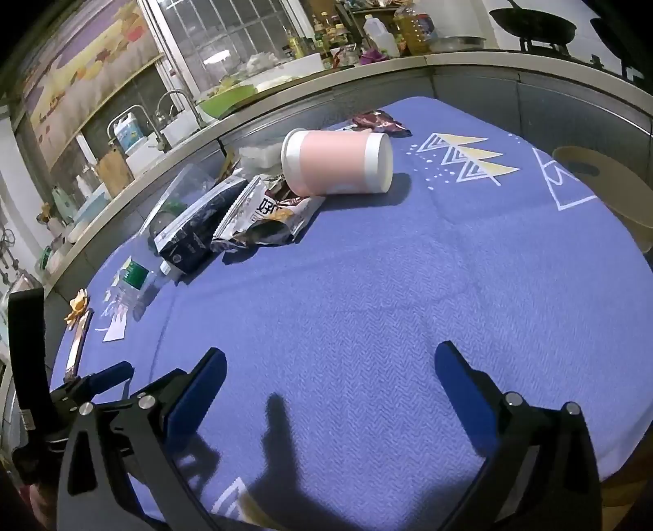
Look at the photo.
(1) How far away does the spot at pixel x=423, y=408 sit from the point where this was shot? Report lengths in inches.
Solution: 3.7in.
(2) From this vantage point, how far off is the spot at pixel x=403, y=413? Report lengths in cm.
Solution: 9.6cm.
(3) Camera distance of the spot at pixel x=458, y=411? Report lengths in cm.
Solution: 7.7cm.
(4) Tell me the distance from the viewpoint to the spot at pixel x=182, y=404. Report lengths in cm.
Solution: 6.5cm.
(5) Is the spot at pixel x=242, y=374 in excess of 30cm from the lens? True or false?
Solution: False.
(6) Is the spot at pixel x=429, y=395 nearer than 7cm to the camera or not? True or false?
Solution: False.
